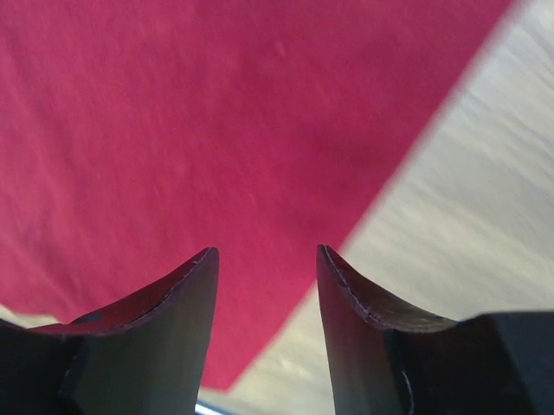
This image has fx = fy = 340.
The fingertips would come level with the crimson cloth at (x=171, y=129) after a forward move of 3.1in.
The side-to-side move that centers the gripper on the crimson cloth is 2.2in to the left.
